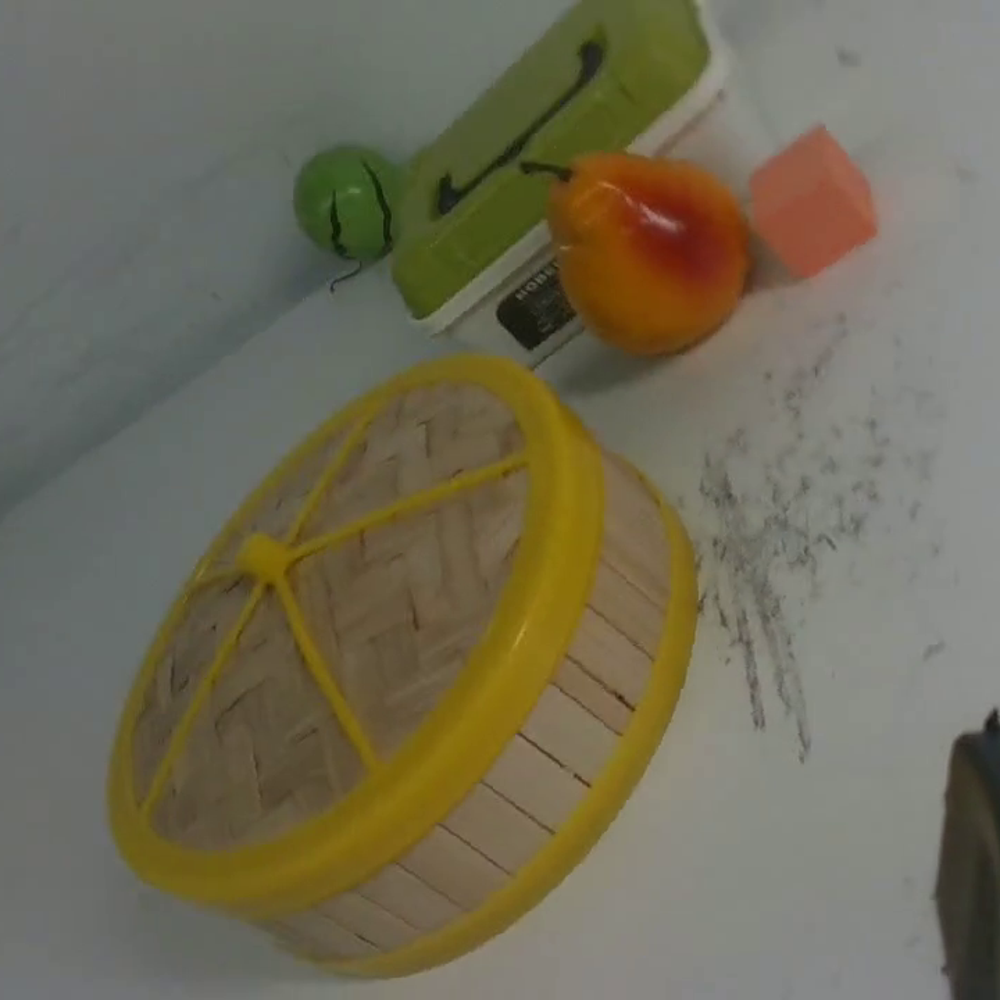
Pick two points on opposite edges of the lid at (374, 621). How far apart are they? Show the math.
Physical span ≈ 21.3 cm
Edges: (173, 891), (547, 392)
Span in the image = √((547 − 173)² + (891 − 392)²) = 624 px
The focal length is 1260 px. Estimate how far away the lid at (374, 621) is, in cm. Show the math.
Depth = focal length × physical span / span in the image = 1260 × 21.3 / 624 = 43.0 cm
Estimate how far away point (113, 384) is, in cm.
111.7
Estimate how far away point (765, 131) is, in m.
0.579
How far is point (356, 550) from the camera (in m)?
0.436
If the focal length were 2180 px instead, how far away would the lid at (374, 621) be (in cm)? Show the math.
Depth = focal length × physical span / span in the image = 2180 × 21.3 / 624 = 74.4 cm
